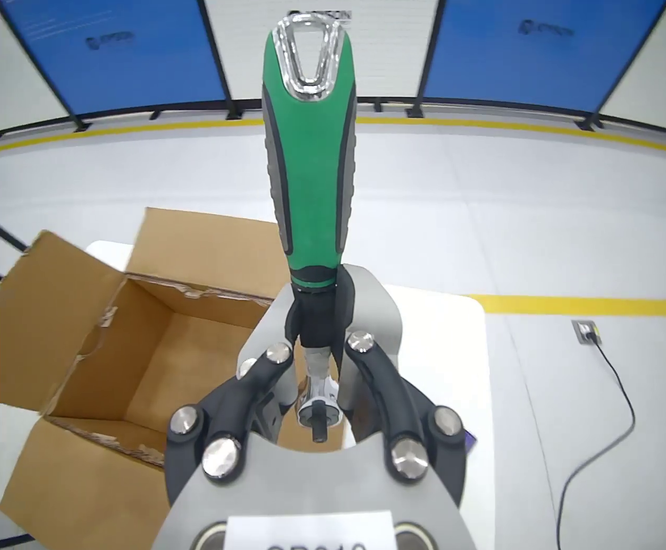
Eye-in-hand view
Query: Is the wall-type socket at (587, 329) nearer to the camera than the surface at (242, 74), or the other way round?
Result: the wall-type socket at (587, 329)
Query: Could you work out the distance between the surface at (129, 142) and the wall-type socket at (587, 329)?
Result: 3.13 metres
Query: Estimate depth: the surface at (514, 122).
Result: 2.01 metres
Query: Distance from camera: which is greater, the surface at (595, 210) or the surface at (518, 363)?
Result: the surface at (595, 210)
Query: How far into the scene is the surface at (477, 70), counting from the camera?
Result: 1.76 metres
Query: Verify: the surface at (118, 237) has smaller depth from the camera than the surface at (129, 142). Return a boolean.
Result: true
